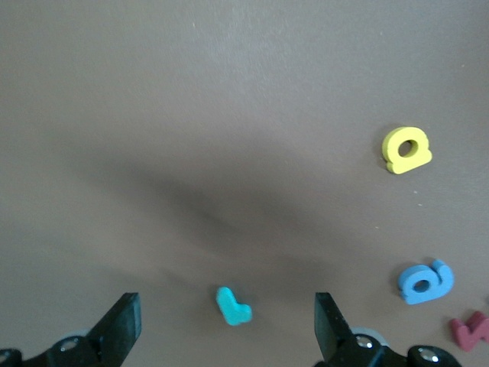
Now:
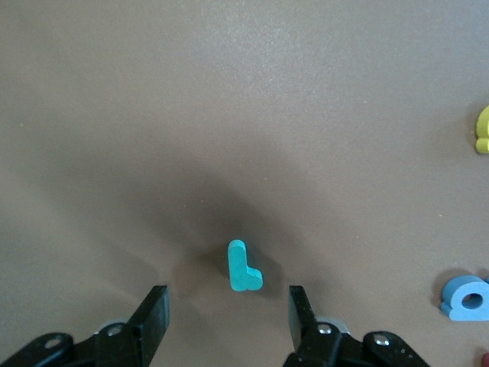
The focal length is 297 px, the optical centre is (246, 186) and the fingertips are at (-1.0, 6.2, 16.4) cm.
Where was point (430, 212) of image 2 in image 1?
[369, 223]
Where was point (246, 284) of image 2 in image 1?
[236, 318]
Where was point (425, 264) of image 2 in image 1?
[378, 264]
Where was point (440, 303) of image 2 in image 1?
[399, 292]
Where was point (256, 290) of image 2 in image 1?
[247, 322]
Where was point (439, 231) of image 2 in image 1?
[380, 236]
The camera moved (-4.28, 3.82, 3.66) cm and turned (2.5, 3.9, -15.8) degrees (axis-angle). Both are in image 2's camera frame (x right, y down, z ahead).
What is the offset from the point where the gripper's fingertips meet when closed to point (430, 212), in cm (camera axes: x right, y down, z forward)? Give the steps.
Same point in image 1: (369, 223)
Lens distortion: small
Without the rotation = (369, 223) rotated by (-2.5, -3.9, 15.8) degrees = (331, 264)
Shift in x = 331 - 430 = -99 px
Pixels from centre = 331 - 246 = 85 px
Depth = (focal length × move right - pixels from centre × move ahead) / shift = (297 × (-4.28) - 85 × 3.66) / (-99) = (-1271.16 - 311.1) / (-99) = -1582.26 / (-99) = 16.0 cm
Right of the camera = (x - centre x) × depth / focal length = (430 - 246) × 16.0 / 297 = 9.9 cm
Down from the camera = (y - centre y) × depth / focal length = (212 - 186) × 16.0 / 297 = 1.4 cm
Offset = (right, down, depth) - fingertips = (9.9, 1.4, 16.0) - (-1.0, 6.2, 16.4) = (10.9, -4.8, -0.4) cm
Would the fingertips close on that exact spot? no
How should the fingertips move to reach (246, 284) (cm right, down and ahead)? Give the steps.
Same point in image 1: (236, 318)
Lens distortion: small
Without the rotation = (236, 318) rotated by (-2.5, -3.9, 15.8) degrees = (177, 324)
Shift in x = 177 - 246 = -69 px
Pixels from centre = 177 - 246 = -69 px
Depth = (focal length × move right - pixels from centre × move ahead) / shift = (297 × (-4.28) - (-69) × 3.66) / (-69) = (-1271.16 - (-252.54)) / (-69) = -1018.62 / (-69) = 14.8 cm
Right of the camera = (x - centre x) × depth / focal length = (246 - 246) × 14.8 / 297 = 0.0 cm
Down from the camera = (y - centre y) × depth / focal length = (284 - 186) × 14.8 / 297 = 4.9 cm
Offset = (right, down, depth) - fingertips = (0.0, 4.9, 14.8) - (-1.0, 6.2, 16.4) = (1.0, -1.3, -1.6) cm
Would the fingertips close on that exact spot? maybe
